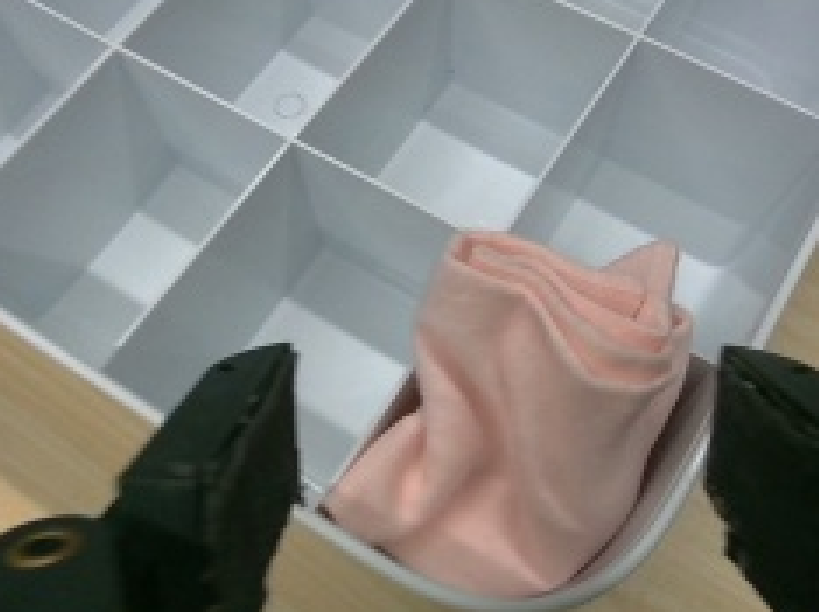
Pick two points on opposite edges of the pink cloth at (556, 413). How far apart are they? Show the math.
Actual size ≈ 5.5 cm
Edge pixels: (417, 346), (647, 458)
Size in the image = √((647 − 417)² + (458 − 346)²) = 256 px
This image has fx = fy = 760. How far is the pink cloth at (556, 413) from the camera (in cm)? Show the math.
Distance = focal length × actual size / size in the image = 760 × 5.5 / 256 = 16.3 cm
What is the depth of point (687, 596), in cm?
20.9
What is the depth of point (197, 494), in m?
0.068
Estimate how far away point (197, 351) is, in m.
0.214
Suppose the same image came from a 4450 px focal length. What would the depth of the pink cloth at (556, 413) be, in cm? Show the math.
Distance = focal length × actual size / size in the image = 4450 × 5.5 / 256 = 95.6 cm
